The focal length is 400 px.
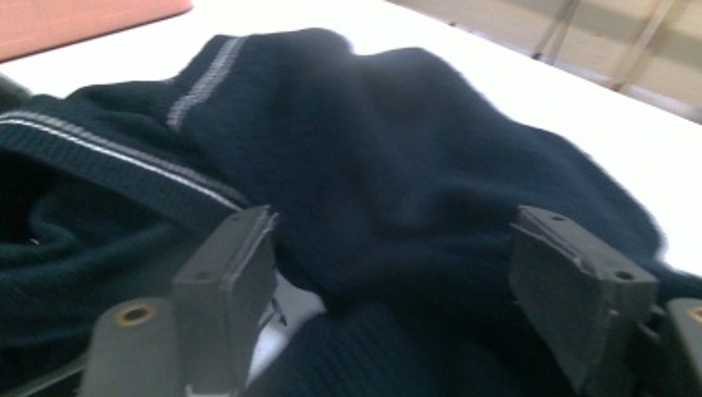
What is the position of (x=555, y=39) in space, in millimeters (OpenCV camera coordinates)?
(670, -519, 1299)

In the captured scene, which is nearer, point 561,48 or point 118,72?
point 118,72

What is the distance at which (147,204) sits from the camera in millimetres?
143

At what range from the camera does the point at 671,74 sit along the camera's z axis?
3.886 ft

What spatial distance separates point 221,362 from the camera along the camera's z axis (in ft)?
0.219

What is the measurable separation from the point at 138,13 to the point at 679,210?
1.550 feet

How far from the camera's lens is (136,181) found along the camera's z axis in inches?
5.79

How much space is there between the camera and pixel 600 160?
0.953 ft

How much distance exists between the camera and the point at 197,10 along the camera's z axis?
0.425m

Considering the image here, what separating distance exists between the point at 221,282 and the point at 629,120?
417 millimetres

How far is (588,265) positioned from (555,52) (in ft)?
4.884

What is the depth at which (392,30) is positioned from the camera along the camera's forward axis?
463 mm

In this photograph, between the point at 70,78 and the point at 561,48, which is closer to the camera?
the point at 70,78

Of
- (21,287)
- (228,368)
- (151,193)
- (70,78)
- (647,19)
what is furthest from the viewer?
(647,19)

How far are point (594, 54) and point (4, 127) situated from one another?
1.504m

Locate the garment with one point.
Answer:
[408,153]

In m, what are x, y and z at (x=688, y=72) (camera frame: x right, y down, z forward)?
(0.990, -0.369, 1.159)

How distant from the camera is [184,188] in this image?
15.4 centimetres
